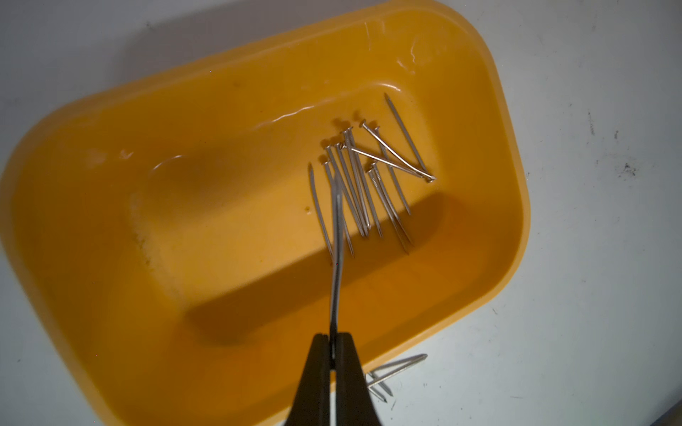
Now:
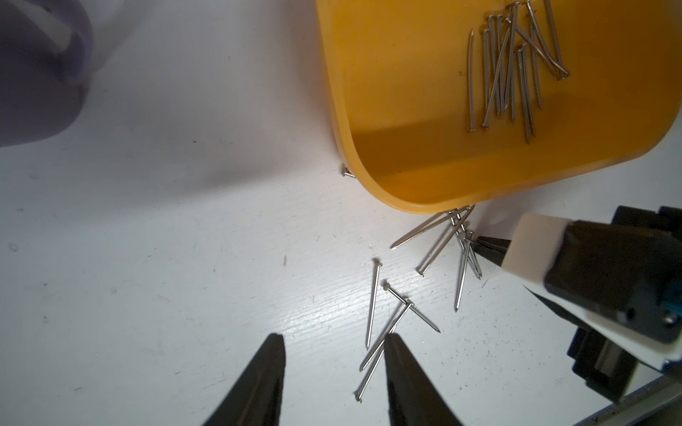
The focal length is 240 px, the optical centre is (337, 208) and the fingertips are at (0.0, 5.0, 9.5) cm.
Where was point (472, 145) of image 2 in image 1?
[343, 274]
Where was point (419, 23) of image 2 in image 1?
[246, 175]
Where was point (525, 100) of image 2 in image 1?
[391, 213]
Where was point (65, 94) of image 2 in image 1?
out of view
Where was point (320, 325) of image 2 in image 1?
out of view
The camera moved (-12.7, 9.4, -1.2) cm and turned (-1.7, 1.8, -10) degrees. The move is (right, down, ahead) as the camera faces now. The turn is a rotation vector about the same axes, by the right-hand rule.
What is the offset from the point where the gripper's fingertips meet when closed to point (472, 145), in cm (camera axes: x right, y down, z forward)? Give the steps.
Same point in image 1: (343, 274)
Lens distortion: small
With the camera's turn undone = (343, 274) rotated by (1.7, -1.8, 10) degrees = (325, 266)
Parallax in x = 325 − 472 = -147 px
Pixels from centre = 325 − 337 = -12 px
Depth = (focal length × move right − pixels from centre × move ahead) ÷ parallax = (240 × (-12.7) − (-12) × (-1.2)) ÷ (-147) = (-3048 − 14.4) ÷ (-147) = -3062.4 ÷ (-147) = 20.8 cm
Right of the camera ≈ 11.8 cm
Down from the camera ≈ -5.1 cm
Offset = (right, down, depth) − fingertips = (11.8, -5.1, 20.8) − (0.0, 5.0, 9.5) = (11.8, -10.1, 11.3) cm
Between the fingers? no
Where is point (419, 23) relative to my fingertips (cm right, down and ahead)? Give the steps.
Same point in image 1: (246, 175)
Lens distortion: small
With the camera's turn undone = (246, 175) rotated by (1.7, -1.8, 10) degrees = (245, 151)
Parallax in x = 245 − 419 = -174 px
Pixels from centre = 245 − 337 = -92 px
Depth = (focal length × move right − pixels from centre × move ahead) ÷ parallax = (240 × (-12.7) − (-92) × (-1.2)) ÷ (-174) = (-3048 − 110.4) ÷ (-174) = -3158.4 ÷ (-174) = 18.2 cm
Right of the camera ≈ 6.3 cm
Down from the camera ≈ -13.2 cm
Offset = (right, down, depth) − fingertips = (6.3, -13.2, 18.2) − (0.0, 5.0, 9.5) = (6.3, -18.2, 8.7) cm
Between the fingers? no
